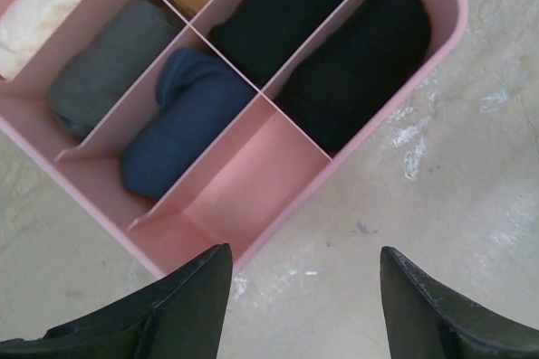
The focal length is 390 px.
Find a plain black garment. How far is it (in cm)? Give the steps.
Pixel: (346, 80)
Opposite edges: (301, 127), (420, 3)
Apparent size = sqrt((420 - 301)**2 + (127 - 3)**2) = 172 px
Physical size ~ 10.3 cm
Distance from the camera = focal length * physical size / apparent size = 390 * 10.3 / 172 = 23.4 cm
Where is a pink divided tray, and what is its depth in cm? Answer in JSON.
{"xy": [264, 167], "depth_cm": 30.4}
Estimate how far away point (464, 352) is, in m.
0.06
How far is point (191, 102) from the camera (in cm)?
25.1
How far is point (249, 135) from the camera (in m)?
0.29
